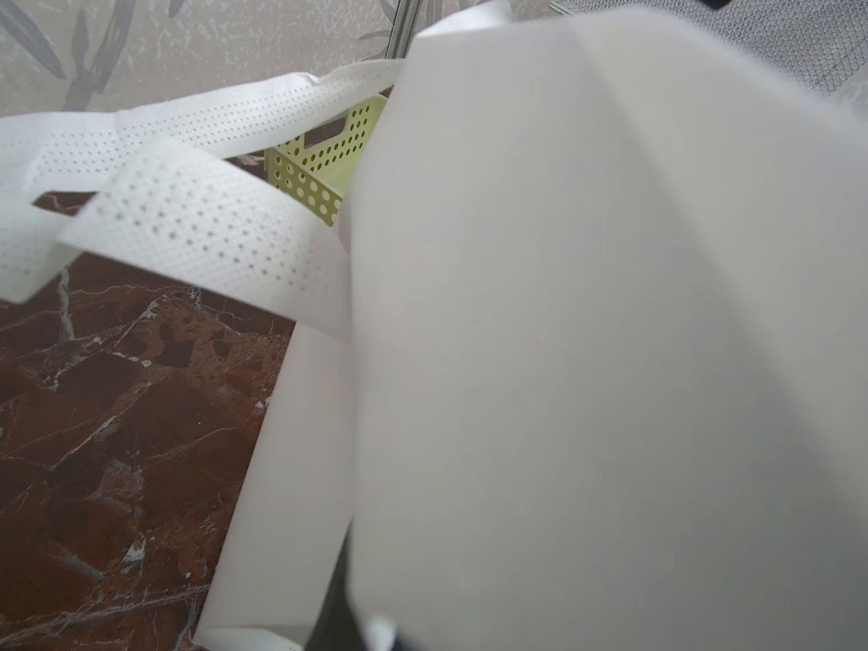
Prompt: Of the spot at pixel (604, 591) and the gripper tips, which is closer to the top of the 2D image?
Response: The gripper tips are closer to the top edge than the spot at pixel (604, 591).

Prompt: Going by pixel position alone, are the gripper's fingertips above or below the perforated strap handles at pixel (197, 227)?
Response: The gripper's fingertips appear below the perforated strap handles at pixel (197, 227) in the photo.

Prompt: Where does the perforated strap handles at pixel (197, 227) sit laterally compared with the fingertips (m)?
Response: Best guess: 0.033 m to the left.

